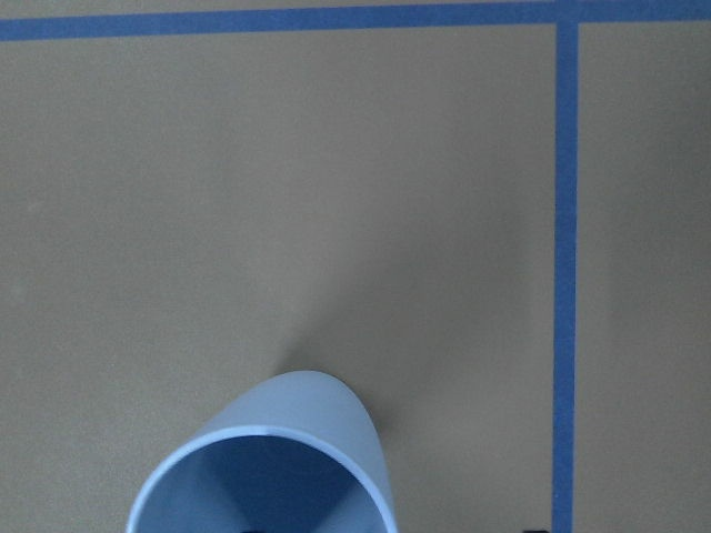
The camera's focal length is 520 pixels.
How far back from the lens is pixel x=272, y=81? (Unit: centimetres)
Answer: 23.9cm.
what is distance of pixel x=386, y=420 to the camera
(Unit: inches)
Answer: 9.8in.
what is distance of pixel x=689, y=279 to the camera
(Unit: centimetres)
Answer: 23.9cm.
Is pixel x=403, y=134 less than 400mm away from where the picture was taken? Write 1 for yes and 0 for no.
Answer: 1
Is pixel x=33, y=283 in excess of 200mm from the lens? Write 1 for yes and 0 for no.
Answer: 1
